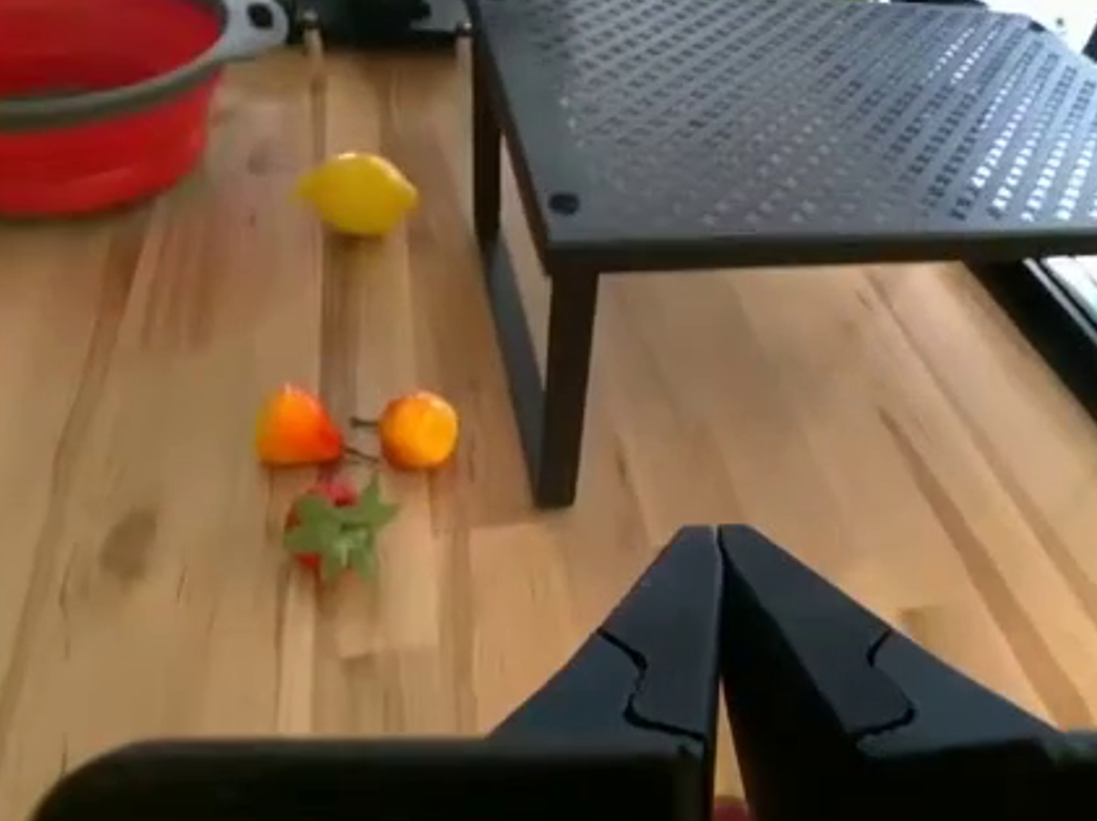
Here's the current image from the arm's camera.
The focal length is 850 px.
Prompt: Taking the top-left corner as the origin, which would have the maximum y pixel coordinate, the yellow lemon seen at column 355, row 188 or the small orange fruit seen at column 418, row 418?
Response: the small orange fruit

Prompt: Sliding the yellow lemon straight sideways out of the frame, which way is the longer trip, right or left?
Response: right

